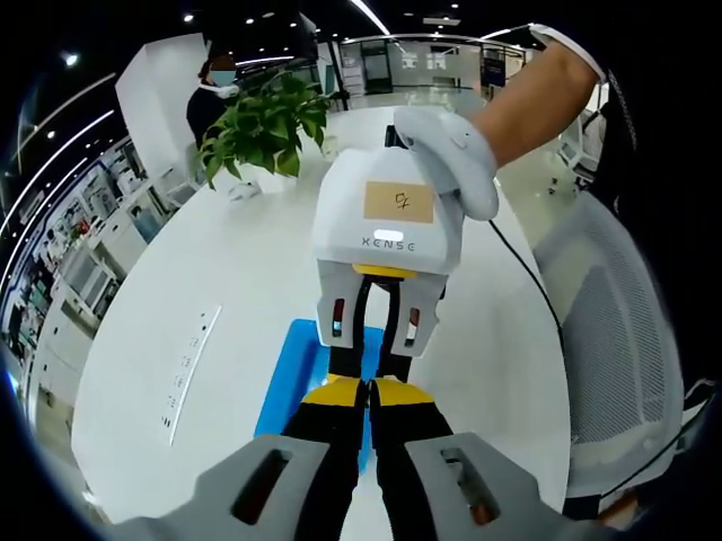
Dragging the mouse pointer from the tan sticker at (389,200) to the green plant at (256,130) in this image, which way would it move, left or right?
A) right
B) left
B) left
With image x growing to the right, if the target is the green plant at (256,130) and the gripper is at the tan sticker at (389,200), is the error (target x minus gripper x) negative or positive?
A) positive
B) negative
B) negative
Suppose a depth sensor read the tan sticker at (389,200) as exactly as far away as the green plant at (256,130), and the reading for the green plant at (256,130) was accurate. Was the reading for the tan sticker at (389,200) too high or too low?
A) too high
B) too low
A) too high
